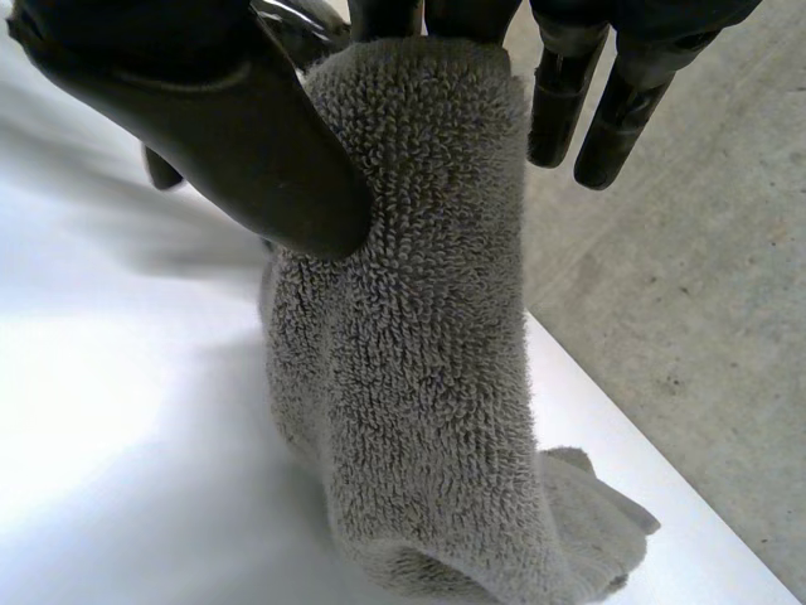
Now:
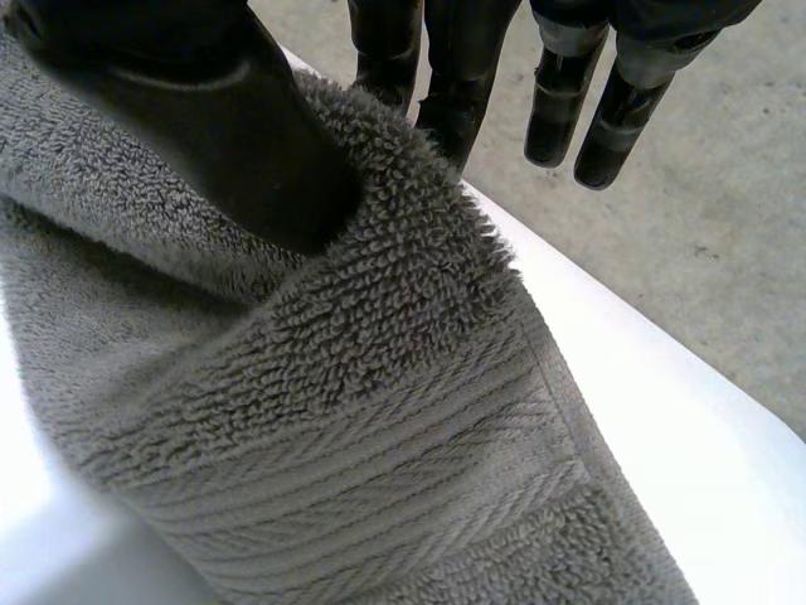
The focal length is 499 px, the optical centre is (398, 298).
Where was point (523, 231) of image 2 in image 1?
[632, 433]
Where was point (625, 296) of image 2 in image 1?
[744, 536]
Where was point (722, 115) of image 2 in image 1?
out of view
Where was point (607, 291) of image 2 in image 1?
[723, 525]
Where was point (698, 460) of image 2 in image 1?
out of view
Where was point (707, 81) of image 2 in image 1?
out of view
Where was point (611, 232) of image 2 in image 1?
[734, 459]
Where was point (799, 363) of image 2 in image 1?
out of view
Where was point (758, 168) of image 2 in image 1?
out of view
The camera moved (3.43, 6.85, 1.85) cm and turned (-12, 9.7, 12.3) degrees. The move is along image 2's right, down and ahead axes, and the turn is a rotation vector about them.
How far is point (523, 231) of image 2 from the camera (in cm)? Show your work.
In image 1: (632, 433)
Lens distortion: small
With the camera's turn undone = (632, 433) rotated by (12, -9.7, -12.3) degrees = (542, 282)
Shift in y = 282 - 231 = 51 px
Pixels from centre = 282 - 298 = -16 px
Depth = (focal length * move down - pixels from centre * move ahead) / shift = (499 * 6.85 - (-16) * 1.85) / 51 = (3418.15 - (-29.6)) / 51 = 3447.75 / 51 = 67.6 cm
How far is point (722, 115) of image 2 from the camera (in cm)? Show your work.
In image 1: out of view, so can't triangulate
Estimated depth ≈ 56.5 cm
